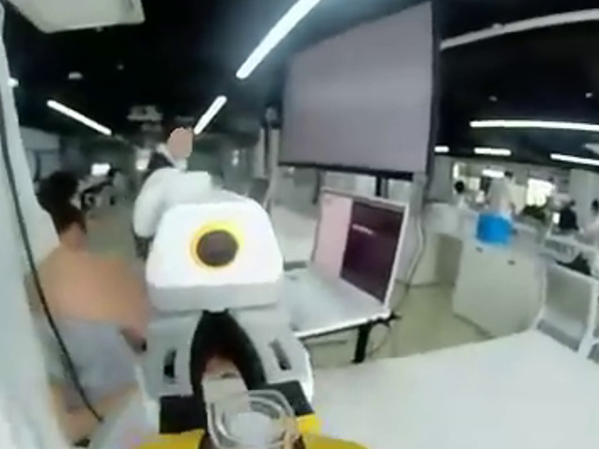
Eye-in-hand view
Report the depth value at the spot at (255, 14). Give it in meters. Close to 3.010 meters.
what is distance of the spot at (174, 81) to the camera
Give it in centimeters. 459.5 centimeters.
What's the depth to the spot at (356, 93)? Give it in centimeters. Its depth is about 76.5 centimeters.
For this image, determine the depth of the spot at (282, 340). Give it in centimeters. Close to 19.1 centimeters.
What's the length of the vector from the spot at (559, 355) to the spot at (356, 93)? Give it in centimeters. Just about 99.8 centimeters.
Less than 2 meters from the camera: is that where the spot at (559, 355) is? yes
